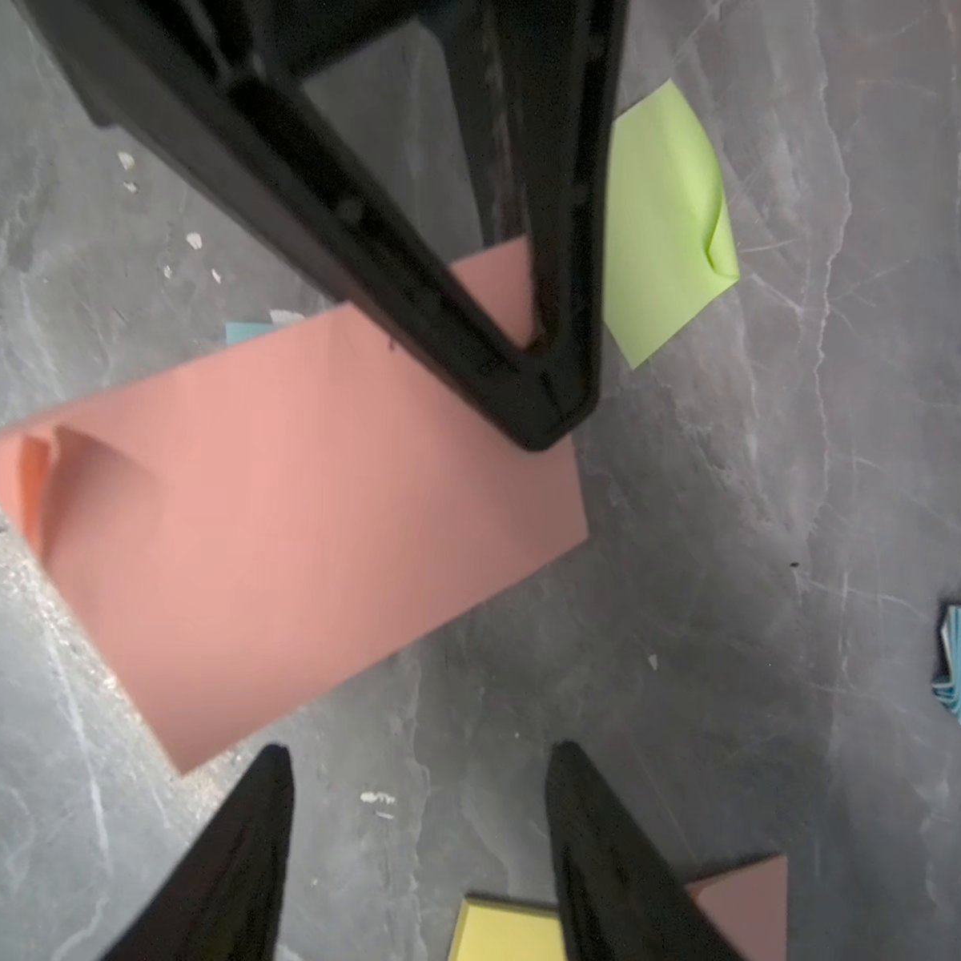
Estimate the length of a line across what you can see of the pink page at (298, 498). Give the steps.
Physical size ≈ 4.9 cm
Edges: (216, 355), (388, 654)
Size in the image = √((388 − 216)² + (654 − 355)²) = 345 px
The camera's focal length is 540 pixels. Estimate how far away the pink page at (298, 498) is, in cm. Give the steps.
Depth = focal length × physical size / size in the image = 540 × 4.9 / 345 = 7.7 cm
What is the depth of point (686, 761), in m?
0.212
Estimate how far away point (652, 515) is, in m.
0.206
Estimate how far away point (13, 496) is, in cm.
6.2
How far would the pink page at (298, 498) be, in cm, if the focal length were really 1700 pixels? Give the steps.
Depth = focal length × physical size / size in the image = 1700 × 4.9 / 345 = 24.1 cm
